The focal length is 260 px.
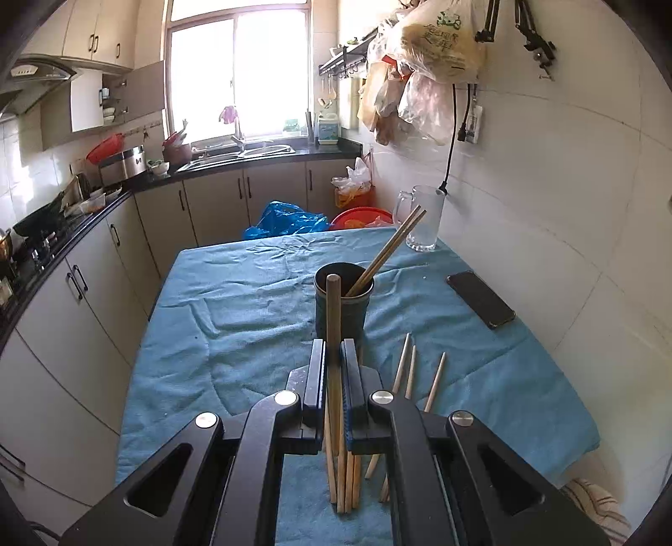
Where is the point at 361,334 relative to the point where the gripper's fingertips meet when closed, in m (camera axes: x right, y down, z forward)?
(0.043, 0.050, 0.267)

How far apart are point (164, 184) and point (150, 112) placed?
2.664ft

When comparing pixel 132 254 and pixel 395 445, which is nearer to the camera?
pixel 395 445

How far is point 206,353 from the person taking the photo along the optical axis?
1.171 feet

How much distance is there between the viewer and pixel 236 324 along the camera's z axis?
16.19 inches

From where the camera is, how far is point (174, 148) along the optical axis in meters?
1.362

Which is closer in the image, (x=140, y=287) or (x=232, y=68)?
(x=140, y=287)

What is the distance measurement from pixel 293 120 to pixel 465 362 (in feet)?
6.549

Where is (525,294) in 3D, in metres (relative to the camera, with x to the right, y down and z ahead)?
(0.494, 0.036, 0.533)

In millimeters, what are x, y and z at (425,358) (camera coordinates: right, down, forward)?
(139, 120, 364)

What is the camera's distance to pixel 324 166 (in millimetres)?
1437

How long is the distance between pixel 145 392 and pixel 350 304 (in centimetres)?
33.5

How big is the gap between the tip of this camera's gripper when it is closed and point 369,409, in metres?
0.058

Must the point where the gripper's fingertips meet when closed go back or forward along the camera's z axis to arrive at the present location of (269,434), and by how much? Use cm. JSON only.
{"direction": "back", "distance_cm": 7.1}

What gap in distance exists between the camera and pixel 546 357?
0.341 metres

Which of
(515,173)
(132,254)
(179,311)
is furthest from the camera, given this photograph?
(132,254)

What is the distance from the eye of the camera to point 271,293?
0.483 m

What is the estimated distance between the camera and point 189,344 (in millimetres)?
368

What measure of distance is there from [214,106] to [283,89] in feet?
1.835

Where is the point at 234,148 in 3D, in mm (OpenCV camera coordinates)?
(-735, -975, 1636)

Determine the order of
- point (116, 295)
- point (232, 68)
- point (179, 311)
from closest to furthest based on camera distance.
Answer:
point (179, 311) → point (116, 295) → point (232, 68)

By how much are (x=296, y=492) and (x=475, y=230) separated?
2.538 ft

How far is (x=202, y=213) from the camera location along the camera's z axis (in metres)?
1.399

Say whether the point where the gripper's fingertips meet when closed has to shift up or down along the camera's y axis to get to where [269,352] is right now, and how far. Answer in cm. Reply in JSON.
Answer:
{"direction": "down", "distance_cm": 7.4}

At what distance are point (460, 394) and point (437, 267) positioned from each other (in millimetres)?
330

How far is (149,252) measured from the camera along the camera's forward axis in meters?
1.409
